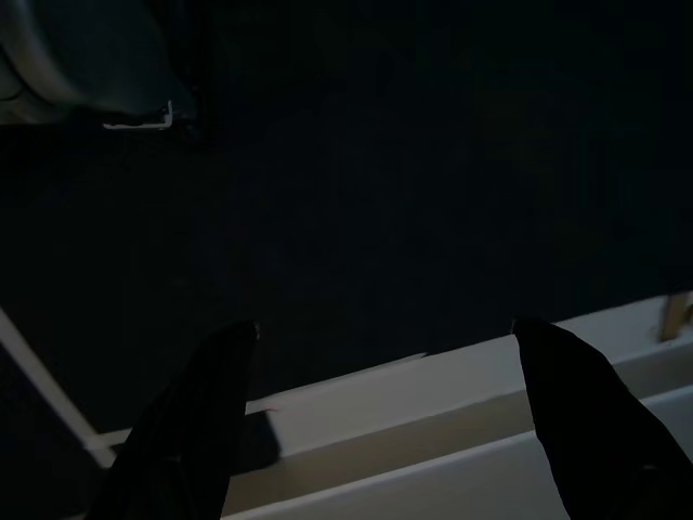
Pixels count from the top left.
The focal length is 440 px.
Operator: Give me the depth of the surface at (375, 374). Tell me briefly.
Robot: Relative to the camera, the surface at (375, 374) sits at a depth of 71.0cm.
Operator: Give me the depth of the surface at (169, 142). Tell me briefly.
Robot: Relative to the camera, the surface at (169, 142) sits at a depth of 53.0cm.
Operator: Give me the depth of the surface at (296, 271). Tell me briefly.
Robot: Relative to the camera, the surface at (296, 271) sits at a depth of 61.6cm.
Operator: Give me the depth of the surface at (401, 98). Tell me briefly.
Robot: Relative to the camera, the surface at (401, 98) sits at a depth of 57.1cm.
